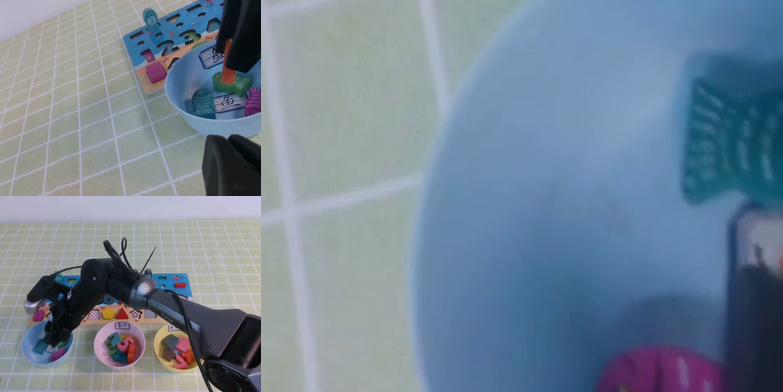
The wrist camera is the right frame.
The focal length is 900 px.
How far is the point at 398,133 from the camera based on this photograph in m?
0.224

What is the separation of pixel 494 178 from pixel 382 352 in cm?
5.7

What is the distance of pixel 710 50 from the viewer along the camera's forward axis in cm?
19.5

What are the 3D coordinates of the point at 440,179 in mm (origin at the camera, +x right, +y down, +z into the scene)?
(-15, -3, 169)

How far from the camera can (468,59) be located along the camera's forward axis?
0.729ft

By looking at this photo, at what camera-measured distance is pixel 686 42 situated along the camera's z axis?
0.635 feet

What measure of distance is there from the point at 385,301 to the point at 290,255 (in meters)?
0.028

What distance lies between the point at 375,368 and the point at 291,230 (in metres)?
0.041

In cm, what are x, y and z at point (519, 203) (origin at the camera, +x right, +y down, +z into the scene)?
(0.0, 0.2, 18.9)

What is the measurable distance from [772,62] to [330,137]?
0.109 m

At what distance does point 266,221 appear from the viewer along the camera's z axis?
8.95 inches

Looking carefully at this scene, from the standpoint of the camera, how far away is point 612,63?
19.2cm

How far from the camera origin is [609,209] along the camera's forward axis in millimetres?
200

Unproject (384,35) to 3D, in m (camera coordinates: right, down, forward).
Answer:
(-0.035, -0.041, 0.230)

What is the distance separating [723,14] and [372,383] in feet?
0.378

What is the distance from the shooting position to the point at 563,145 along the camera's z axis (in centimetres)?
19.5

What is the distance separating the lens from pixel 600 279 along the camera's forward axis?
19.6 cm

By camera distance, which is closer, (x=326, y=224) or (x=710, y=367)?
(x=710, y=367)
